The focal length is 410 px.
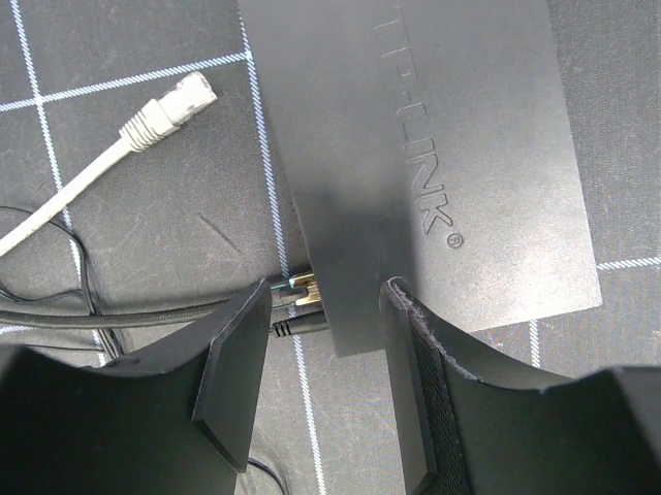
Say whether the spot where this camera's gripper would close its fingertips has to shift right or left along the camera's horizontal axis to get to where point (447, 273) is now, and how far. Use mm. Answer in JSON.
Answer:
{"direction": "right", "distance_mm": 45}

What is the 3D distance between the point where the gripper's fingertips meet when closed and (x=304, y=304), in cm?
3.7

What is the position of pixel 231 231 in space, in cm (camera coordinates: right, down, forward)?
(-4.5, -0.7, 18.4)

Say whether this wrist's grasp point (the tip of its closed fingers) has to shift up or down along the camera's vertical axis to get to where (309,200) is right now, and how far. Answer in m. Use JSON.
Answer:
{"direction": "up", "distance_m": 0.035}

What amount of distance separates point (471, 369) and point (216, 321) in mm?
62

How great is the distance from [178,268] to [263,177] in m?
0.060

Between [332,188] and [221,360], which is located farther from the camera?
[332,188]

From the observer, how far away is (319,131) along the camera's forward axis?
146 millimetres

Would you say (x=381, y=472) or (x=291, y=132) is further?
(x=381, y=472)

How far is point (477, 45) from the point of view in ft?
0.440

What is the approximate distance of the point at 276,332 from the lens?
0.171 metres

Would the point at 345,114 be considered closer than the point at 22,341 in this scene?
Yes

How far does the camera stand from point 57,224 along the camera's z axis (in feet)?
0.638

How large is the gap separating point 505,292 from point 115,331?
182 millimetres

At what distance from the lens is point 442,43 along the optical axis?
13.6 cm

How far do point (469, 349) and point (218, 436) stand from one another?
0.057 metres

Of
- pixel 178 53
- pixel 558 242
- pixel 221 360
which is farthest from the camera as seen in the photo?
pixel 178 53

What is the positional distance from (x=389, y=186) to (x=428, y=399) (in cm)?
8.1

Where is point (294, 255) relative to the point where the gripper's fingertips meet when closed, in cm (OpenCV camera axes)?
(-1.4, -1.4, 3.2)

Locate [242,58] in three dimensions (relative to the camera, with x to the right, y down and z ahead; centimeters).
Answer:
(-3.8, -8.0, 17.0)

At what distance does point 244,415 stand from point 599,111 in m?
0.167

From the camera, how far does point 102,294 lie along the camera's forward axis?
0.198 metres

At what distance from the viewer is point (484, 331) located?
0.175 metres

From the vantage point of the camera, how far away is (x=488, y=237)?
0.472ft

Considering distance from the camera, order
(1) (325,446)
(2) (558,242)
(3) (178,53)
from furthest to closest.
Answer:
1. (1) (325,446)
2. (3) (178,53)
3. (2) (558,242)

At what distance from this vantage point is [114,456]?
2.03 inches

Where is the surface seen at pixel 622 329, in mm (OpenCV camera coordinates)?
(121, 34, 166)
